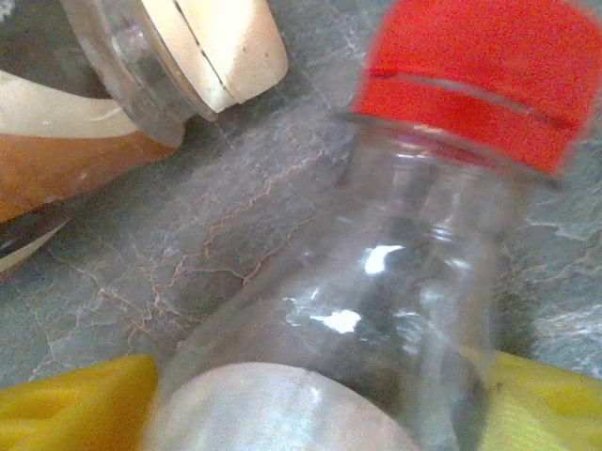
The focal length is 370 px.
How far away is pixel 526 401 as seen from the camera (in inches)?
2.40

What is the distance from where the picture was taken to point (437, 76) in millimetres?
69

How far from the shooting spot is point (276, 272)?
0.097m

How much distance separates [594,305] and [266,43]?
91 mm

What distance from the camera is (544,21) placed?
0.067 meters

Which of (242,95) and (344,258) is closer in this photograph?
(242,95)

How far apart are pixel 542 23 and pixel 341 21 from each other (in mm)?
39

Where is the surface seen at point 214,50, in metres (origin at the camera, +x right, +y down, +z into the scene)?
(-0.013, -0.029, 0.060)

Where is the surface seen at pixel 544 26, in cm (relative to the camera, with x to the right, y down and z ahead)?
(4.5, -3.6, 6.7)

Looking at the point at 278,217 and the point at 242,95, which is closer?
the point at 242,95

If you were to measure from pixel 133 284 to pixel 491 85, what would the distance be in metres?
0.101

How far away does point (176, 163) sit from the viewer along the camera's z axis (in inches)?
3.79

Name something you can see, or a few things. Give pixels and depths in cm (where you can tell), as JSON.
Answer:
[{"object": "cream cap", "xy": [217, 47], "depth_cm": 6.0}, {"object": "clear bottle", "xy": [395, 281]}, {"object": "red cap", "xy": [480, 75], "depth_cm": 6.7}]

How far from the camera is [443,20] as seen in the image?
69 millimetres

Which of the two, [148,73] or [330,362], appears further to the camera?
[330,362]

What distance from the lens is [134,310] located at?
10.8cm

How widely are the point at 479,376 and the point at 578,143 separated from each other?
0.054 m

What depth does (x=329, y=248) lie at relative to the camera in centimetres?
9.2
